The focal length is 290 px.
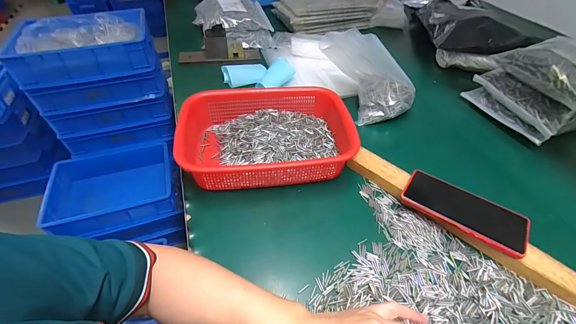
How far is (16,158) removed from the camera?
1183 mm

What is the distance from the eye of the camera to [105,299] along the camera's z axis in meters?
0.257

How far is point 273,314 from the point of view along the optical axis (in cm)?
28.5

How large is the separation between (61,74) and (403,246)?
108.8 centimetres

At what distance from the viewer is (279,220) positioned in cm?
43.6

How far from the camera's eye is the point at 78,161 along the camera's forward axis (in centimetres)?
110.4

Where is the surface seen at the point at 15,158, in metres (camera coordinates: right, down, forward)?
(-1.125, -0.013, 1.182)

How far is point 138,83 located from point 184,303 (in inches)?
36.32

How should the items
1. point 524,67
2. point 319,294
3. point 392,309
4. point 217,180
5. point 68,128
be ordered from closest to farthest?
point 392,309 < point 319,294 < point 217,180 < point 524,67 < point 68,128

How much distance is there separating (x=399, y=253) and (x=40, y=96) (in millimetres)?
1143

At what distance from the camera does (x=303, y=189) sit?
478 millimetres

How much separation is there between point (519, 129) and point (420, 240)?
35.6 centimetres

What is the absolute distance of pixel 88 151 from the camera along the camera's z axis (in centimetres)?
110.1

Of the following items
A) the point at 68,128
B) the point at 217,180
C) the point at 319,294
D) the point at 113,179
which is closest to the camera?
the point at 319,294

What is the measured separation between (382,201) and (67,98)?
1.053 m

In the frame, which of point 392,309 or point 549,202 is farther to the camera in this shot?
point 549,202

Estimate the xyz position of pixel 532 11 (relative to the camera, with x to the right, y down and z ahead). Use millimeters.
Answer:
(1060, -652, 1241)

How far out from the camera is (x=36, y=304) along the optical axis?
0.198 metres

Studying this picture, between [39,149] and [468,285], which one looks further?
[39,149]

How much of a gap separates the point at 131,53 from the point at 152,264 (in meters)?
0.852

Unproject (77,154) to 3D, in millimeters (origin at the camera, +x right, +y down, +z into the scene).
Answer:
(-806, -28, 1093)

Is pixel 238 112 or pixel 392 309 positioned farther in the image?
pixel 238 112

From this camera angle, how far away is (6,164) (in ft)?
3.855
